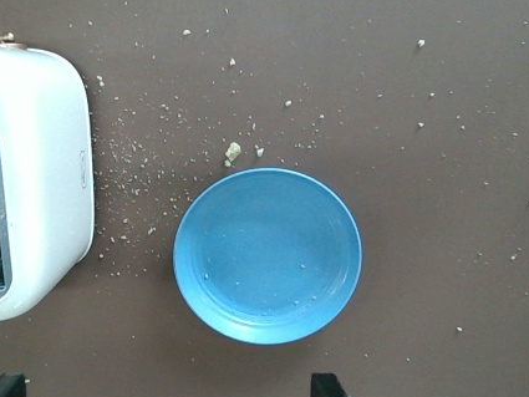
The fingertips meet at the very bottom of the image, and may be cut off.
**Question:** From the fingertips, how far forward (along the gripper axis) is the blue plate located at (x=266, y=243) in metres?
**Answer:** Approximately 0.360 metres.

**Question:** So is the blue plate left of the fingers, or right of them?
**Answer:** Right.

